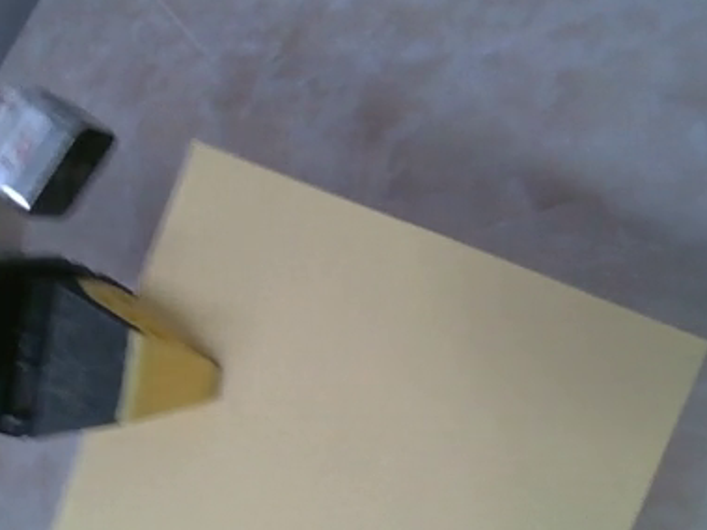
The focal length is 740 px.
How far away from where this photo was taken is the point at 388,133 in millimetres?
449

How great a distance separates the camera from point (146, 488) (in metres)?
0.277

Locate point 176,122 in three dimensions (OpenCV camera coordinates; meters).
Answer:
(-0.135, -0.108, 0.553)

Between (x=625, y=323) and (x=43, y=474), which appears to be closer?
(x=625, y=323)

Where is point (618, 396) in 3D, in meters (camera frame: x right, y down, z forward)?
(0.080, 0.040, 0.228)

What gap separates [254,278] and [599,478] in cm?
13.6

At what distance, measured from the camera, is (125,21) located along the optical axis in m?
0.658

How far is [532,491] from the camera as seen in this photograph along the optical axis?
231mm

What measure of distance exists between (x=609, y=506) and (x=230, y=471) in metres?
0.131

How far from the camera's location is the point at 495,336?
243mm

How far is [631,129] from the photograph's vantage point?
1.237 ft

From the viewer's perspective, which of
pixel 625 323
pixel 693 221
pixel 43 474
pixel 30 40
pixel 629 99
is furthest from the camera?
pixel 30 40

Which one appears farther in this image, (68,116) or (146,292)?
(146,292)

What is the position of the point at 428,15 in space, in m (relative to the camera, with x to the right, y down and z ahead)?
(0.046, -0.157, 0.479)

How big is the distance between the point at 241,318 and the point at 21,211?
0.295 ft

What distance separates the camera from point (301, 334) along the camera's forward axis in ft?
0.876

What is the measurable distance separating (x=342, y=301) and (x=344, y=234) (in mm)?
24

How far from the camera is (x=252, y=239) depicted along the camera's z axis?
0.277m

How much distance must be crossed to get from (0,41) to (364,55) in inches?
19.79

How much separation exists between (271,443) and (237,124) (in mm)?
306

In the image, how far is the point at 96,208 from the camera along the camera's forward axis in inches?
21.80

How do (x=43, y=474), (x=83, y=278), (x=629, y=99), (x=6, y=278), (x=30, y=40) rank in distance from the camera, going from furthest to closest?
(x=30, y=40)
(x=43, y=474)
(x=629, y=99)
(x=83, y=278)
(x=6, y=278)
